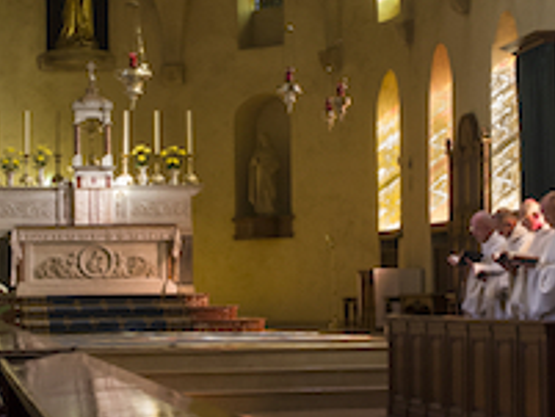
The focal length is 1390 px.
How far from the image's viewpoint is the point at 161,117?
25710 mm

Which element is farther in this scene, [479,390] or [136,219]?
[136,219]

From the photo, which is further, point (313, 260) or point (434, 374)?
point (313, 260)

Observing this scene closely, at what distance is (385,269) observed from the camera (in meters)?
20.4

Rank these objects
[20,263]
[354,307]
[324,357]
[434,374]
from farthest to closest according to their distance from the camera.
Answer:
1. [354,307]
2. [20,263]
3. [324,357]
4. [434,374]

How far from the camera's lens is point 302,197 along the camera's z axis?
80.0 ft

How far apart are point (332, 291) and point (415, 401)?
11.7 m

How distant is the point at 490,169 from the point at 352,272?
5721 mm

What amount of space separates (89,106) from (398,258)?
5.27m

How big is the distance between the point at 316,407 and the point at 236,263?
38.9 feet

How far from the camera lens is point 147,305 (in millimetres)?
18504

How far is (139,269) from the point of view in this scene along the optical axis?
1892cm

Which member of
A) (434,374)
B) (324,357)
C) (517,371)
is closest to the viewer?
(517,371)

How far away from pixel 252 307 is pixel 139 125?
407 cm

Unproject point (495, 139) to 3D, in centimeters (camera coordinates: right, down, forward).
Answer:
(289, -91, 1826)

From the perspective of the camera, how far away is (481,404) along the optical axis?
34.5ft

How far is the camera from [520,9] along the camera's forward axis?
17422 mm

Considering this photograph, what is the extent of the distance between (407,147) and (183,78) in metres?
5.86

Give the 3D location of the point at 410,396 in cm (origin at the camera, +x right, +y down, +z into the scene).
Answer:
(118, 166, 1225)

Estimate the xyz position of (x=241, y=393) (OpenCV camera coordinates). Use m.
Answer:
(-0.33, 1.73, 13.02)

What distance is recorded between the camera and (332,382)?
13.7 meters

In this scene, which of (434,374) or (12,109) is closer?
(434,374)

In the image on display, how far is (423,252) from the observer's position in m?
20.3
